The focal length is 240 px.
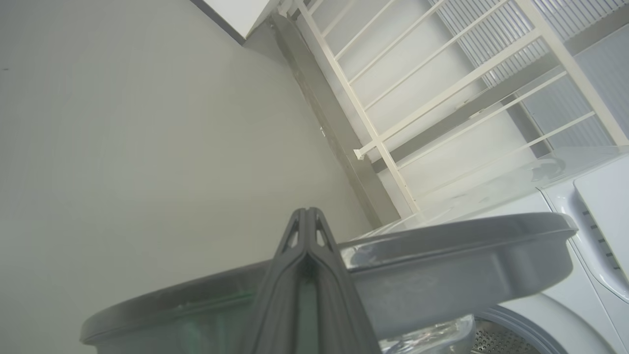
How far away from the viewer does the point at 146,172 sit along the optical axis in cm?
60.2

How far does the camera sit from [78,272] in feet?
1.42

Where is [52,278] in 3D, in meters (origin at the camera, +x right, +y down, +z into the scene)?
(-0.469, 0.190, 0.403)

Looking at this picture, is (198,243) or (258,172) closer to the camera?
(198,243)

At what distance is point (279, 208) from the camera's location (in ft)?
2.80

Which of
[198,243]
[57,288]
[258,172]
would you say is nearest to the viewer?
[57,288]

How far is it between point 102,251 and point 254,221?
1.227ft

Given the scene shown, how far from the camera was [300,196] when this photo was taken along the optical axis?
37.16 inches

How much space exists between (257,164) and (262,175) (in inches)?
1.83

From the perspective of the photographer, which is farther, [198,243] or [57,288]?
[198,243]

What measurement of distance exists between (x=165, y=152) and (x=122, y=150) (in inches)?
3.94

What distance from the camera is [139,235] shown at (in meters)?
0.53

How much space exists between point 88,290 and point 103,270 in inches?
1.62

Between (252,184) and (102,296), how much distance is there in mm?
469

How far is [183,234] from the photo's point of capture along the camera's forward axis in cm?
59.9

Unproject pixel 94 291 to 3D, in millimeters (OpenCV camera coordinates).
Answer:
(-418, 226, 437)

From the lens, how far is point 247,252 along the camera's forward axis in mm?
696

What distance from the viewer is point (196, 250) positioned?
0.60 meters

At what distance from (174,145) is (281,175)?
380mm

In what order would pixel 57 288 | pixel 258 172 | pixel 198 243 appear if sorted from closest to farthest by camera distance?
pixel 57 288 → pixel 198 243 → pixel 258 172

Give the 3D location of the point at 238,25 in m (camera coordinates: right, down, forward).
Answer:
(-0.347, -0.661, 1.073)

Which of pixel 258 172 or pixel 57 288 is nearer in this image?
pixel 57 288

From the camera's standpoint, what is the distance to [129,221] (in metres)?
0.53
